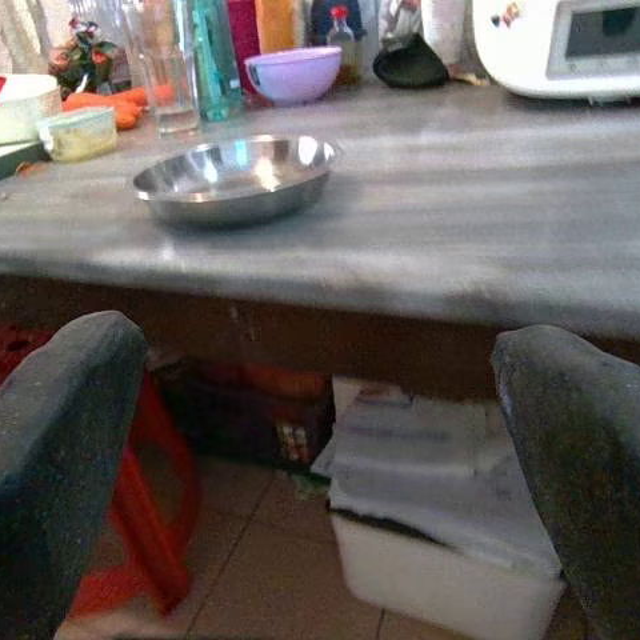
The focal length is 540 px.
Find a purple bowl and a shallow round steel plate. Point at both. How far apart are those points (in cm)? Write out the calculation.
Purple bowl: at (291, 76), depth ≈ 73.3 cm
Shallow round steel plate: at (288, 167), depth ≈ 40.9 cm
Offset across the image ≈ 21.1 cm
Depth offset = 73.3 - 40.9 = 32.4 cm
Total distance = √(offset across the image² + depth offset²) = √(21.1² + 32.4²) = 38.7 cm
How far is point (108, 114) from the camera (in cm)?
64.6
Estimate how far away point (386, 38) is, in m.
0.800
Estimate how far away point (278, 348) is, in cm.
33.7
